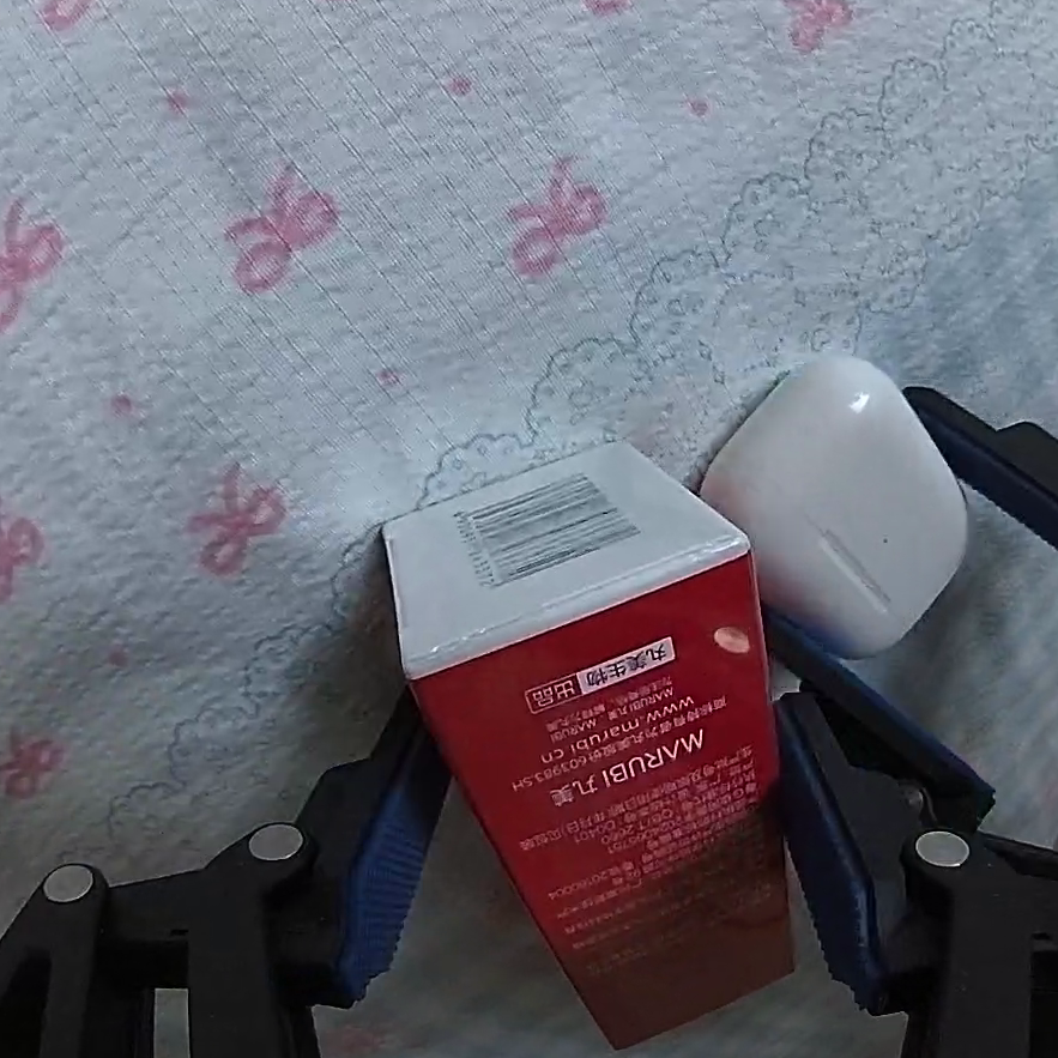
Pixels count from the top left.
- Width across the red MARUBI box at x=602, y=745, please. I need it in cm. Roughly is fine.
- 4 cm
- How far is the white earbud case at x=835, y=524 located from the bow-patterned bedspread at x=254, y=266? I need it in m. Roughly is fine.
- 0.09 m
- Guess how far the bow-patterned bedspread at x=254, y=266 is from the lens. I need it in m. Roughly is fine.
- 0.08 m
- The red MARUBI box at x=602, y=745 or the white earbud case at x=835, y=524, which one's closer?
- The red MARUBI box
